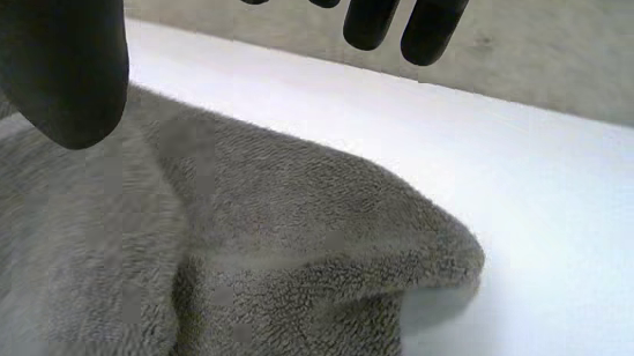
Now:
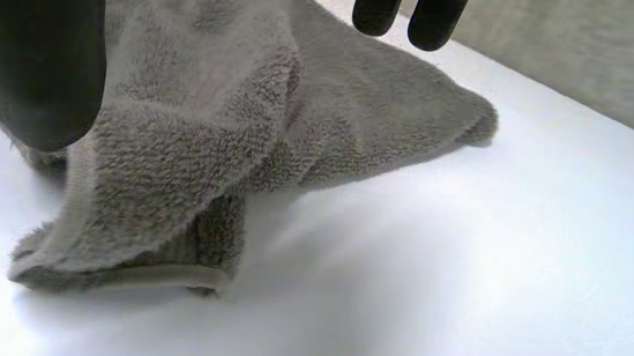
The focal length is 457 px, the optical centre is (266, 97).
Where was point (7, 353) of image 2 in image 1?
out of view
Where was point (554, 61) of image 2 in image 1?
[394, 53]
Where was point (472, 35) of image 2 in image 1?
[325, 48]
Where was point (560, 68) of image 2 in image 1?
[400, 58]
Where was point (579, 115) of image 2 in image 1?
[422, 93]
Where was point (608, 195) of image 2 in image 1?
[443, 158]
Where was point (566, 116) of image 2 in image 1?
[411, 98]
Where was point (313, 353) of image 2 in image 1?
out of view
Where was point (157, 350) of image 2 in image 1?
out of view
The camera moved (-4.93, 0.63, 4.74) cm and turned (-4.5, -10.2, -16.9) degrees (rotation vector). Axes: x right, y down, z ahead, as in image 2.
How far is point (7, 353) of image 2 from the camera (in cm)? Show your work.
Match in image 1: out of view, so can't triangulate
Depth by eye: about 15.1 cm
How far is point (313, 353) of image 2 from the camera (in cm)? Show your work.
Match in image 1: out of view, so can't triangulate
Depth by eye: about 18.2 cm
